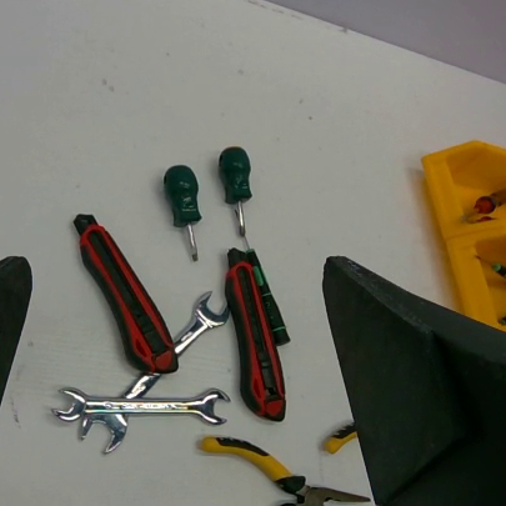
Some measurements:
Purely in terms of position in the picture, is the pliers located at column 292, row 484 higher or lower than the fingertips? lower
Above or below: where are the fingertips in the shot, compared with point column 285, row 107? below
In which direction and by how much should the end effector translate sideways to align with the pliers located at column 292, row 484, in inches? right: 3.4 in
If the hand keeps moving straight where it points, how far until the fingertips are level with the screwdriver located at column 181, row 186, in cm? 23.7 cm
